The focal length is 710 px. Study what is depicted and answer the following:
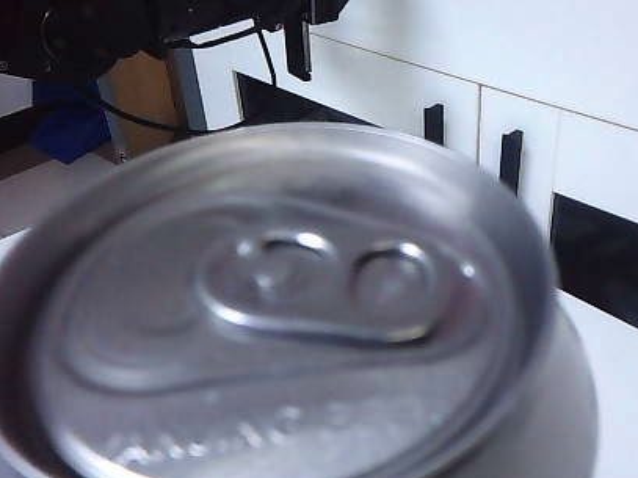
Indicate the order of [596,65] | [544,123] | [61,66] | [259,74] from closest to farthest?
[61,66] < [596,65] < [544,123] < [259,74]

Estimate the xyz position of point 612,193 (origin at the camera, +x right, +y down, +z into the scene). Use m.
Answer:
(0.209, -0.032, 0.493)

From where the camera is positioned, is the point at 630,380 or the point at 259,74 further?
the point at 259,74

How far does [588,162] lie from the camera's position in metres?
0.495

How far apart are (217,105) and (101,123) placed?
1.723 metres

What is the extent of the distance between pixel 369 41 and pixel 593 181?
0.228m

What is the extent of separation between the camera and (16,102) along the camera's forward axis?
7.911ft

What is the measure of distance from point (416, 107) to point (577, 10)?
0.590ft

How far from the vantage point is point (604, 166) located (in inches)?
19.15

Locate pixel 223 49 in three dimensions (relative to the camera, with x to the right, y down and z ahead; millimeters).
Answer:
(-104, -206, 777)

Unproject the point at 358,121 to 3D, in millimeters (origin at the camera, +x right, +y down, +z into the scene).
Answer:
(37, -111, 666)

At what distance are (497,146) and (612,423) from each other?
23.3 cm

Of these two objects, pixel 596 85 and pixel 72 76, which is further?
pixel 596 85

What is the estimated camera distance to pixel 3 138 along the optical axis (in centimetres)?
241.9

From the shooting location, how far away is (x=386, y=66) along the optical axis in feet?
1.980

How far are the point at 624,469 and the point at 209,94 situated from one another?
0.621 metres

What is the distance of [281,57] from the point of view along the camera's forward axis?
710 millimetres

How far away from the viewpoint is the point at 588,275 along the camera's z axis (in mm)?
545

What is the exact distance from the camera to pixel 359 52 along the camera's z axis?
0.620m

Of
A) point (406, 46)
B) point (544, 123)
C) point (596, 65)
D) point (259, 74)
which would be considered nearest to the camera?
point (596, 65)

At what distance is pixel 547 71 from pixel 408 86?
140 mm

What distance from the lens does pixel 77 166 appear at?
7.759 ft
